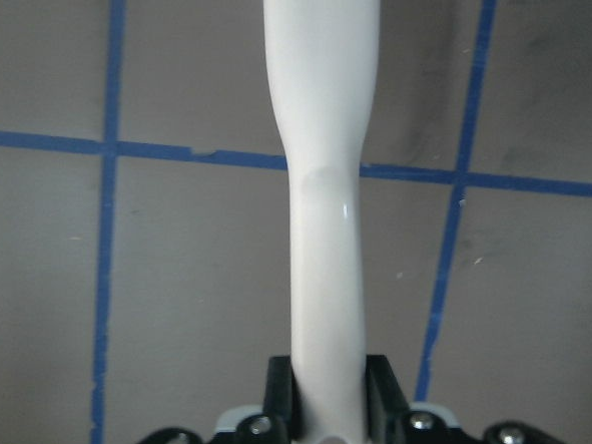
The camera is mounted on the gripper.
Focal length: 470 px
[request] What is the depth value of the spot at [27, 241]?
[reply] 32 cm
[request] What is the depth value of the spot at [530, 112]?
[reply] 32 cm
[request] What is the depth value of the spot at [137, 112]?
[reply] 31 cm
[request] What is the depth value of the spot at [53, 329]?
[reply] 33 cm
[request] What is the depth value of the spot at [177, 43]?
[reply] 30 cm
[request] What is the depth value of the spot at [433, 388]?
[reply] 36 cm
